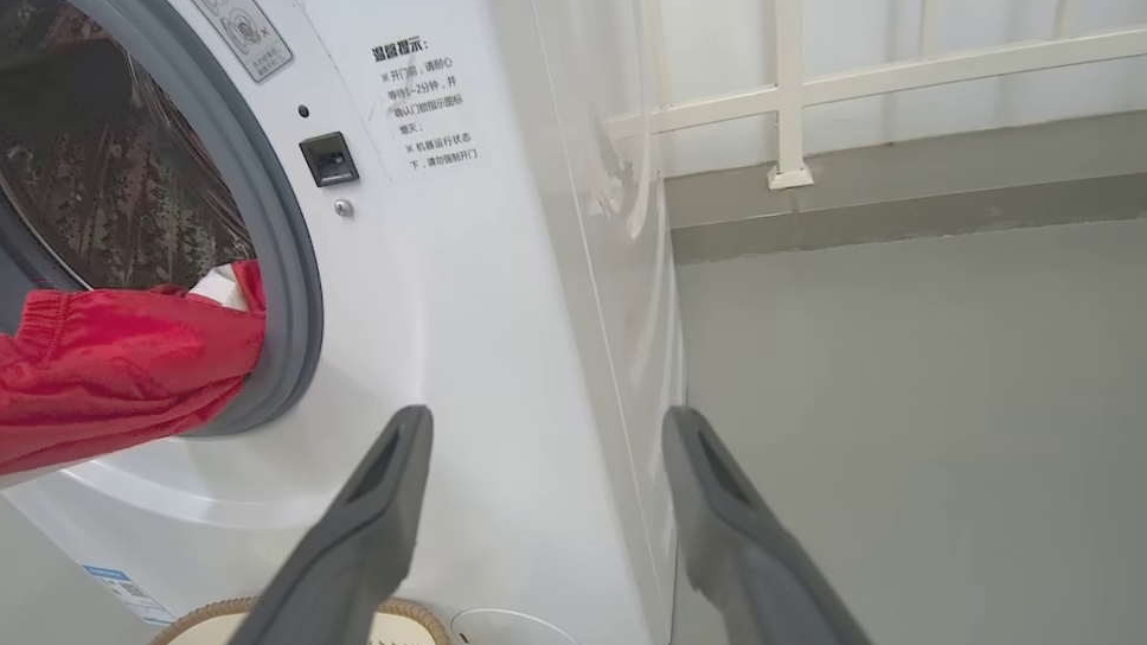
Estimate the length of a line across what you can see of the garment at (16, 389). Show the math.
Real size ≈ 6.3 cm
Edges: (0, 334), (42, 473)
Size in the image = √((42 - 0)² + (473 - 334)²) = 145 px
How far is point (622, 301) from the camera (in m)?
0.357
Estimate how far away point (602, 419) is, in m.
0.297
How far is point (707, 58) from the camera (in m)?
0.904
